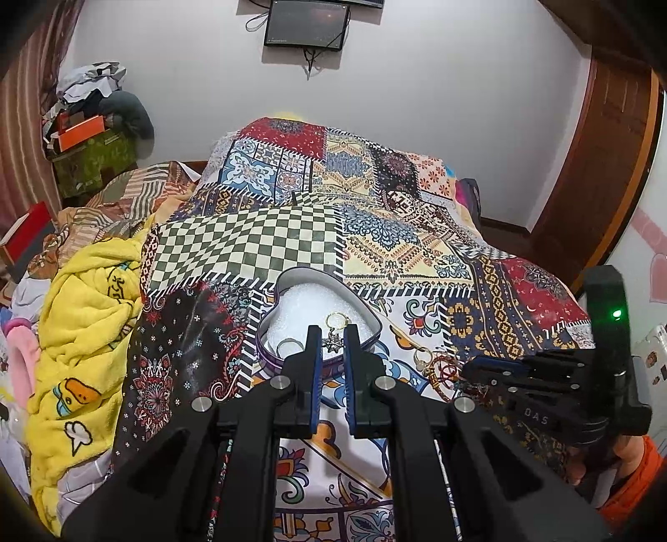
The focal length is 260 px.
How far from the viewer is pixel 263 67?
101.1cm

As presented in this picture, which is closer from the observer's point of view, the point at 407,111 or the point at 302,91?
the point at 302,91

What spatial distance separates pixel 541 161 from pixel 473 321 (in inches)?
81.74

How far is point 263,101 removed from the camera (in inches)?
45.39

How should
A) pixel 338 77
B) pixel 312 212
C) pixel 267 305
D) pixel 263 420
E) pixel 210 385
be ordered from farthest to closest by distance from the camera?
pixel 338 77 > pixel 312 212 > pixel 267 305 > pixel 210 385 > pixel 263 420

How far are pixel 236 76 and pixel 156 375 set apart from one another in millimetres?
1453

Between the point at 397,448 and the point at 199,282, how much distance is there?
237mm

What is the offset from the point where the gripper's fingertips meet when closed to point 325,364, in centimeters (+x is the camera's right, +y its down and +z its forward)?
(-0.6, 3.5, 4.7)

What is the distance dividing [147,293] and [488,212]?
2.16 metres

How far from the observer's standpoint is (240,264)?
254mm

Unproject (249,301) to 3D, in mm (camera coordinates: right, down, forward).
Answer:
(-82, 32, 236)

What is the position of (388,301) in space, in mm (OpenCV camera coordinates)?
(58, 35, 274)

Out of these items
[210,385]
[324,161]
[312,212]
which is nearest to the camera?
[210,385]

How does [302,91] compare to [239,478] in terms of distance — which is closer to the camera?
[239,478]

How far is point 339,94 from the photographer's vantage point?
1.17 meters

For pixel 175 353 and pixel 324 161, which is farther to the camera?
pixel 324 161

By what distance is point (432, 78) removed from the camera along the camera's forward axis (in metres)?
1.08

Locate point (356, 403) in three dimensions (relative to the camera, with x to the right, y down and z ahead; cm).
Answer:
(0.7, 4.3, 7.3)

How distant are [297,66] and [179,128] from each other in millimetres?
780

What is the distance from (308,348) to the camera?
0.331ft

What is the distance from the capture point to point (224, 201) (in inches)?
18.01

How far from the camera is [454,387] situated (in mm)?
206

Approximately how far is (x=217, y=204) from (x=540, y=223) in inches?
92.39

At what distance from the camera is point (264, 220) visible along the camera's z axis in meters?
0.30

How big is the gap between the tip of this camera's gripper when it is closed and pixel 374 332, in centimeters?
8.2

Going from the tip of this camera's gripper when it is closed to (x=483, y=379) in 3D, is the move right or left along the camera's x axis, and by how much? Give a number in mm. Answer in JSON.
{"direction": "right", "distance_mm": 123}

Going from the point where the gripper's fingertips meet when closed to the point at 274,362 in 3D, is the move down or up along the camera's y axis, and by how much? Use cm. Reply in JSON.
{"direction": "down", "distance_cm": 3.2}
